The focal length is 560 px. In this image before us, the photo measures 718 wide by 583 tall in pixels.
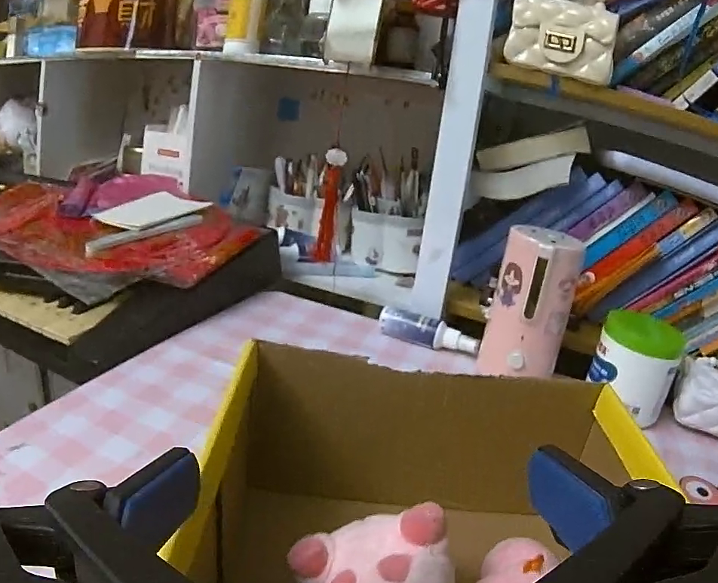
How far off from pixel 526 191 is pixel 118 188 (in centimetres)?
59.3

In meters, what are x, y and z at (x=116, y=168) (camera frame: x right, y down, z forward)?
(-0.505, -0.260, 1.081)

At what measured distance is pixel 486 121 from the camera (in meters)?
0.705

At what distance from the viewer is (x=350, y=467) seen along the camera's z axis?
0.369 meters

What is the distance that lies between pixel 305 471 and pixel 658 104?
0.527 metres

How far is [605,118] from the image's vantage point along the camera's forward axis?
66.7cm

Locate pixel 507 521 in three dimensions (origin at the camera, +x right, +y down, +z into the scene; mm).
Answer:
(109, 168, 379)

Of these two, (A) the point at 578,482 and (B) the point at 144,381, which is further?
(B) the point at 144,381

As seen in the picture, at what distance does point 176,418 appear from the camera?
1.467 ft

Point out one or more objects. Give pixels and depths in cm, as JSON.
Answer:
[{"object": "open cardboard box", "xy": [425, 409], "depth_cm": 35.5}, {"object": "pink cylinder", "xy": [531, 299], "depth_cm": 54.1}, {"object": "counter", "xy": [124, 409], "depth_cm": 44.4}, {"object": "smaller pink plush", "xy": [508, 567], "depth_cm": 28.2}, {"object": "keyboard", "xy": [26, 265], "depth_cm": 56.8}, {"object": "green lid", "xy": [645, 332], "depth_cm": 52.4}]

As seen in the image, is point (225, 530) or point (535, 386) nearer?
point (225, 530)

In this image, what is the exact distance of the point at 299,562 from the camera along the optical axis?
0.840 feet

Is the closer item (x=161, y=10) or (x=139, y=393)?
(x=139, y=393)

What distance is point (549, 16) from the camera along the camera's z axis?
0.546 metres

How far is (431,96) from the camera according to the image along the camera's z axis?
0.899 metres

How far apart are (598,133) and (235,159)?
0.579 meters

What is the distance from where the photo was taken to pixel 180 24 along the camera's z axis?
0.866m

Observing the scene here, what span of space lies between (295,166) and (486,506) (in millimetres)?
680
